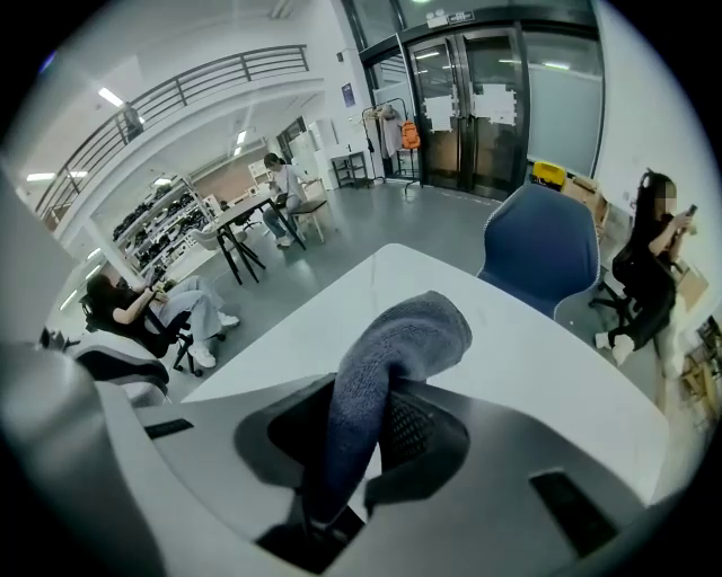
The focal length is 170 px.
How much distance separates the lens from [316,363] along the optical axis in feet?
0.71

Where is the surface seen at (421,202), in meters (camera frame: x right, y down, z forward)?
(0.970, -1.334, 2.277)

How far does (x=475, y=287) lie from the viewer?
0.764ft

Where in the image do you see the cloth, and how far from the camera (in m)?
[394,337], 0.082 m

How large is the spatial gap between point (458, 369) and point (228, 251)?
2159mm

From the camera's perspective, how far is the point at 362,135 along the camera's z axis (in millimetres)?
2604

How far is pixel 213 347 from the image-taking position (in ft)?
4.16

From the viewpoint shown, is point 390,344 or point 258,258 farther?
point 258,258

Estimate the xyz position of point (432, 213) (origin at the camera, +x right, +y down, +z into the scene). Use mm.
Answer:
(993, -1018, 1993)

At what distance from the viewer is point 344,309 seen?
267 mm

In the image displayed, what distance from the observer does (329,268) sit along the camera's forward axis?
5.412ft

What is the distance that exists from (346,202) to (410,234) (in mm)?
1647

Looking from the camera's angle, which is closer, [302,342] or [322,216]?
[302,342]

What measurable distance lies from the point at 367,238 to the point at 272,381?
1.84 meters

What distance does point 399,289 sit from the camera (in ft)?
0.88

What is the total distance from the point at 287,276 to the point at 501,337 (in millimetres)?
1800

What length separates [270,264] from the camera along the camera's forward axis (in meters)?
1.98

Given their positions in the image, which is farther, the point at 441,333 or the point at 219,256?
the point at 219,256
